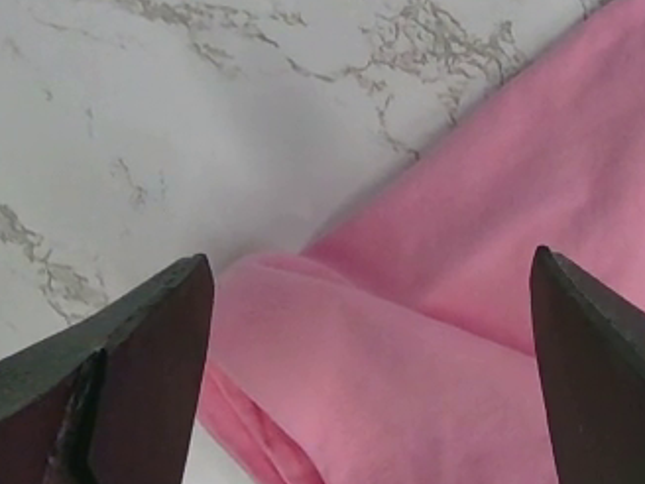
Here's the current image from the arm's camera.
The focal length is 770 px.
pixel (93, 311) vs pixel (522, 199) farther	Pixel (93, 311).
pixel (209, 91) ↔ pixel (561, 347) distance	17.3 centimeters.
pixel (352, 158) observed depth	26.3 centimeters.
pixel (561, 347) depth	12.6 centimeters.
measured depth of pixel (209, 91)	26.5 centimeters.
